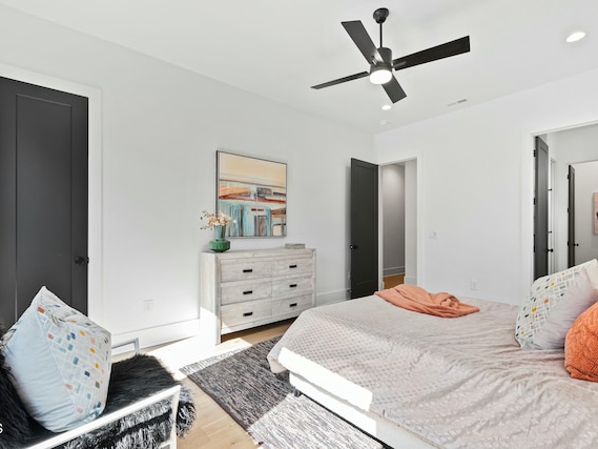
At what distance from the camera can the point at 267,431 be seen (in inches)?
70.9

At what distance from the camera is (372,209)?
513cm

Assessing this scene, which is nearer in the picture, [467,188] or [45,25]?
[45,25]

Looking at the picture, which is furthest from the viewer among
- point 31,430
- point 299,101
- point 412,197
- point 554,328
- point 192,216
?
point 412,197

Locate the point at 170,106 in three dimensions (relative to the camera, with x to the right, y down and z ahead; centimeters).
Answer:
(-131, -120, 325)

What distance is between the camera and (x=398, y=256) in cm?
775

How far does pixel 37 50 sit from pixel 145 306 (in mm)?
2313

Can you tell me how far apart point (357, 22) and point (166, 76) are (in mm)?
2125

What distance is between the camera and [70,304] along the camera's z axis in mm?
2703

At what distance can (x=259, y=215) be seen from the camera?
12.8 feet

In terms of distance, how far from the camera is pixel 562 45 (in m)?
2.78

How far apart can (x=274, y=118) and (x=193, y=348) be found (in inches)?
113

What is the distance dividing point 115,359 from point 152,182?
163cm

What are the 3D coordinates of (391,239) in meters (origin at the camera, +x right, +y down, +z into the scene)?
(2.23, 0.35, 7.56)

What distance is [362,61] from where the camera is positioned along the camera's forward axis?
306 cm

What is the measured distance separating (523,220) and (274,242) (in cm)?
304

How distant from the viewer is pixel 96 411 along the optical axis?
45.0 inches

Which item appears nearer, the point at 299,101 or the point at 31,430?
the point at 31,430

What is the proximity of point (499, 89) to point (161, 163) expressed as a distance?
3896 mm

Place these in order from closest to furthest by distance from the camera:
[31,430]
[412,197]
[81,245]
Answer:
1. [31,430]
2. [81,245]
3. [412,197]

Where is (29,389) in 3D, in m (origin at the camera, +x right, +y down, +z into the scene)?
(-0.89, 0.55, 1.06)

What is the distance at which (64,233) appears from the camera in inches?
105

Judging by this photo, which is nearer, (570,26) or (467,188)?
(570,26)
